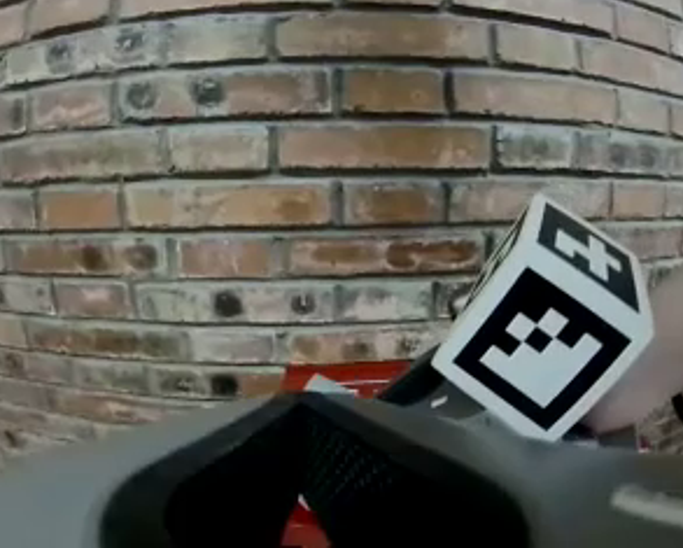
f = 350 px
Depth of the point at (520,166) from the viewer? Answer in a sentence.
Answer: The point at (520,166) appears at a camera distance of 381 millimetres.
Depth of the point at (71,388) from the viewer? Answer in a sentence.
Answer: The point at (71,388) appears at a camera distance of 418 millimetres.
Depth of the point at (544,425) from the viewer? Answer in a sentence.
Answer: The point at (544,425) appears at a camera distance of 137 millimetres.
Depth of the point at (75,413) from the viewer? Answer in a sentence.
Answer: The point at (75,413) appears at a camera distance of 435 millimetres.
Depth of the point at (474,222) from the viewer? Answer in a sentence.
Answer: The point at (474,222) appears at a camera distance of 397 millimetres.
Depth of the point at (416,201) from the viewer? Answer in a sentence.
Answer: The point at (416,201) appears at a camera distance of 380 millimetres.
